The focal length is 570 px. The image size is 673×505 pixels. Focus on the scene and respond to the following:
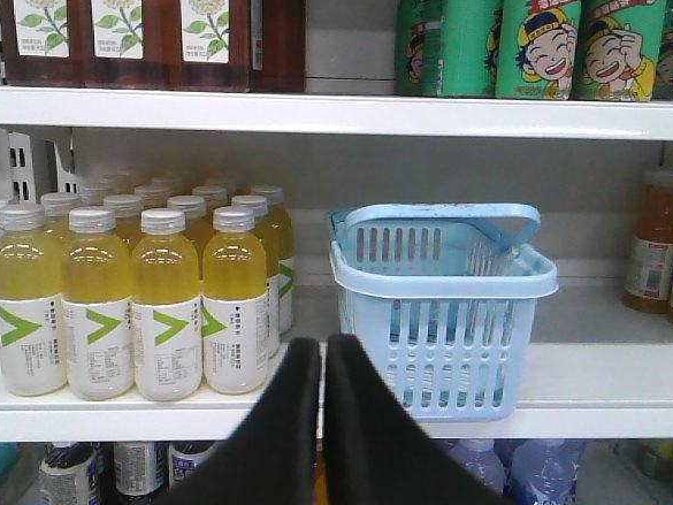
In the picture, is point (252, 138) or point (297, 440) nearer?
point (297, 440)

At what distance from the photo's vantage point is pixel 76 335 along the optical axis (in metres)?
0.530

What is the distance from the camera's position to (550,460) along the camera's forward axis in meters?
0.695

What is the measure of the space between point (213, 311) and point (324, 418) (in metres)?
0.450

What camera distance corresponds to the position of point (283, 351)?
2.213 ft

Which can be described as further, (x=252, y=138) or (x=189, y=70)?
(x=252, y=138)

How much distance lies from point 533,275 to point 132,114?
379mm

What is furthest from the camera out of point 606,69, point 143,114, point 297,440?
point 606,69

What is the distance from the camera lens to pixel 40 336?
0.538m

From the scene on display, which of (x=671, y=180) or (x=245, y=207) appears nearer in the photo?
(x=245, y=207)

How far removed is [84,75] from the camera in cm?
49.8

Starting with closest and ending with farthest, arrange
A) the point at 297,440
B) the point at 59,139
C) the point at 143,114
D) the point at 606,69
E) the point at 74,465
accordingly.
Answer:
the point at 297,440 < the point at 143,114 < the point at 606,69 < the point at 74,465 < the point at 59,139

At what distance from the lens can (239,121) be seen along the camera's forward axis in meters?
0.473

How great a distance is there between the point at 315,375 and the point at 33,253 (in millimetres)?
509

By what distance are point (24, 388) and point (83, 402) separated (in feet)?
0.191

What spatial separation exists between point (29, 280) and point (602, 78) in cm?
56.5

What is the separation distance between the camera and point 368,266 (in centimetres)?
72.9

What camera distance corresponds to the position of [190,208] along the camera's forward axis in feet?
1.906

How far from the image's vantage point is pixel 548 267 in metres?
0.510

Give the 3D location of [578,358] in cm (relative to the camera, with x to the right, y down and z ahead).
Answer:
(28.2, 12.4, 68.0)

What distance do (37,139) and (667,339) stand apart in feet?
2.970

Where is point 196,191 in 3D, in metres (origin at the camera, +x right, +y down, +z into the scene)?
(-0.162, -0.070, 0.652)

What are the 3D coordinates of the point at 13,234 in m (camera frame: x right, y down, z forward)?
(-0.301, -0.017, 0.526)
